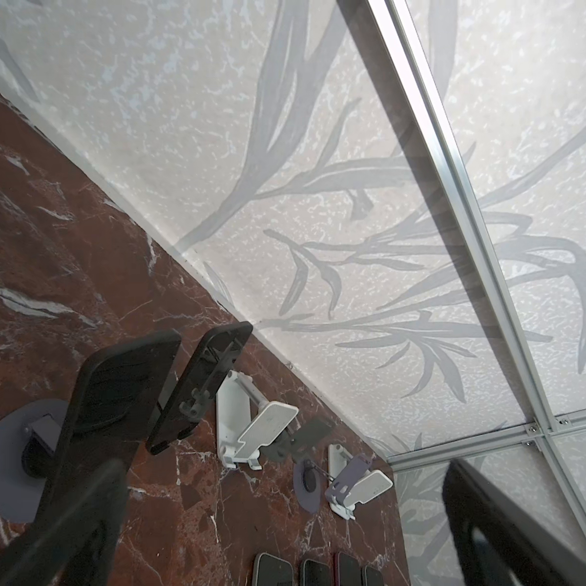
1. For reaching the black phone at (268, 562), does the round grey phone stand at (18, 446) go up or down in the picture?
down
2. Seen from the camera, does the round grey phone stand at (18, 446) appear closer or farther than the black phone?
closer
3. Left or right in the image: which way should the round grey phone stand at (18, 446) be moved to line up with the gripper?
right
